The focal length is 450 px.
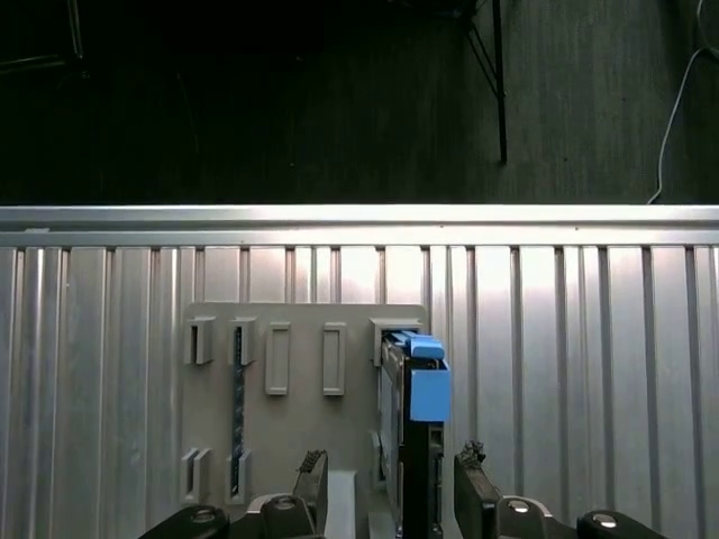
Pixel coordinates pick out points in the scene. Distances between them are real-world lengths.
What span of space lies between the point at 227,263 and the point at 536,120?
1.145m

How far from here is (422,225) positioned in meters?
0.396

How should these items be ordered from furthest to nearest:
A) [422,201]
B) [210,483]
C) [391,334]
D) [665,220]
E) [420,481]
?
[422,201], [665,220], [210,483], [391,334], [420,481]

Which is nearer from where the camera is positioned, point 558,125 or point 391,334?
point 391,334

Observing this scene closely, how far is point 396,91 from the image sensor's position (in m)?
1.254

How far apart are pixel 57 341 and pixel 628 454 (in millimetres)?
508

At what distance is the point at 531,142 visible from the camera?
124.9cm

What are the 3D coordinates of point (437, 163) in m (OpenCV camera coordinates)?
(0.218, -0.311, 1.241)

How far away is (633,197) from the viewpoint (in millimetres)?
1242

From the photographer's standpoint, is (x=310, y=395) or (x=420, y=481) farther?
(x=310, y=395)

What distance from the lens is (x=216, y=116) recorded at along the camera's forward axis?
125.2 cm

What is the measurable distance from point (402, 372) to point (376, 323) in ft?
0.411

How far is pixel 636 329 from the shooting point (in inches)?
15.42

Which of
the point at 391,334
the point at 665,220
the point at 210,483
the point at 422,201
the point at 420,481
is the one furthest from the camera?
the point at 422,201

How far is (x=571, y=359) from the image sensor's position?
39.0cm

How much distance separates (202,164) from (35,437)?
3.247 ft

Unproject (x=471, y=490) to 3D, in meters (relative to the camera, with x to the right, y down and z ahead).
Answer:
(0.031, 0.059, 0.122)

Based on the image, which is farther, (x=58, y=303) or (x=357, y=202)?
(x=357, y=202)

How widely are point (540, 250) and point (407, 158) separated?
898 millimetres

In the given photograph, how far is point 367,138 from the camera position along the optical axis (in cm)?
124.5

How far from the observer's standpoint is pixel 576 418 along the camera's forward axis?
0.387 metres

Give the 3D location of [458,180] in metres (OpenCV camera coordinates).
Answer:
(0.277, -0.263, 1.238)

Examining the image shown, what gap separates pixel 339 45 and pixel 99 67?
69.1 centimetres
